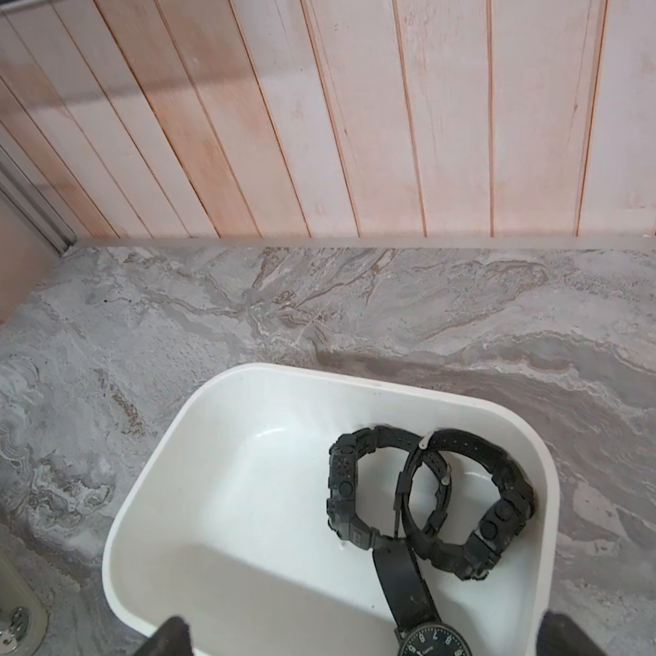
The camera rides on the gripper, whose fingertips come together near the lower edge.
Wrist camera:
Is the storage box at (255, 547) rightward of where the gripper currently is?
no
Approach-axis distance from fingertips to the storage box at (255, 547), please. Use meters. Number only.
0.171
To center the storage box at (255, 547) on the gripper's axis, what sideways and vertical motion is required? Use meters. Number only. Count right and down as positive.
(-0.082, 0.145)
